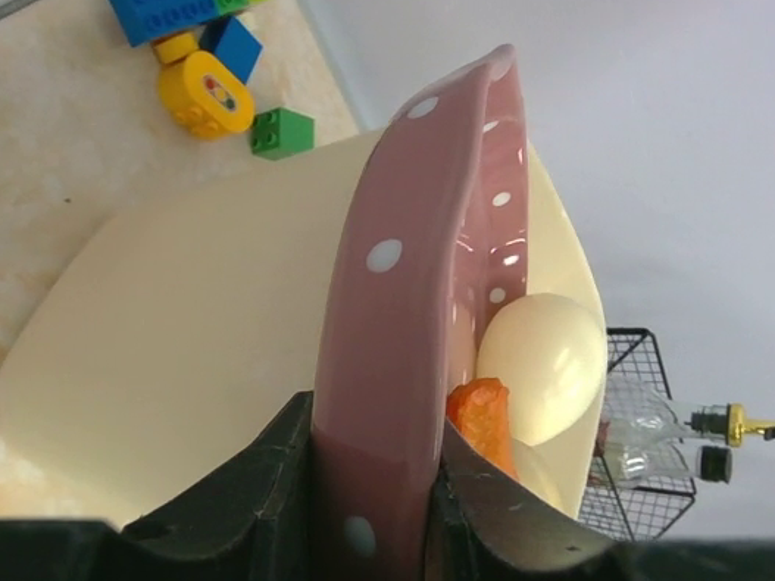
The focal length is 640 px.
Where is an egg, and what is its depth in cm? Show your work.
Pixel: (546, 346)
Endpoints: (511, 302), (579, 417)
Size in the image = sqrt((579 - 511)^2 + (417 - 302)^2) = 134 px
Actual size ≈ 5.2 cm
Depth = focal length * actual size / size in the image = 640 * 5.2 / 134 = 24.8 cm
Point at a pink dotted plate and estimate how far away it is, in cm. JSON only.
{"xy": [428, 272], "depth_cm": 10.6}
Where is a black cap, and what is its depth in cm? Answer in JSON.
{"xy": [713, 455], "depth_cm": 54.5}
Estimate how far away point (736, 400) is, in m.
0.676
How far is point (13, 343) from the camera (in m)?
0.365
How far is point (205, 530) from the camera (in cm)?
7.4
